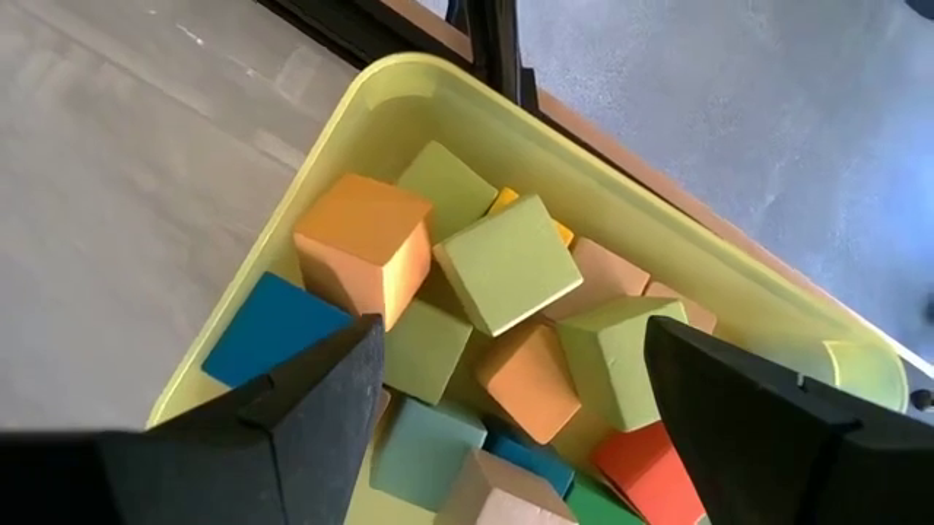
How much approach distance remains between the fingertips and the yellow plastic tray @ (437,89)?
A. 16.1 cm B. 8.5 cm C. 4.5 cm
C
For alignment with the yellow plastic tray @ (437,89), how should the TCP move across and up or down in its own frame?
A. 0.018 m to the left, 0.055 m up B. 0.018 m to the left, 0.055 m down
A
